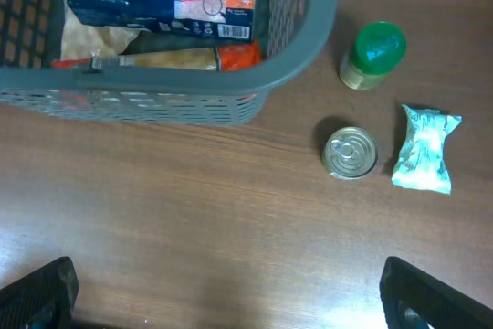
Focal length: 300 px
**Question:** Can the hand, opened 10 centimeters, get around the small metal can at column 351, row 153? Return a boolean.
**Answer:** true

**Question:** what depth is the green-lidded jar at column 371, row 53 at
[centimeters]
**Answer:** about 39.1 centimeters

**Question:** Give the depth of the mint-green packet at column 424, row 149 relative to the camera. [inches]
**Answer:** about 16.6 inches

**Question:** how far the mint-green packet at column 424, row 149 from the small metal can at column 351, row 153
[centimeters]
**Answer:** about 10.3 centimeters

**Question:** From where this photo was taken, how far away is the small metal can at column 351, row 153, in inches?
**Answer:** about 16.9 inches

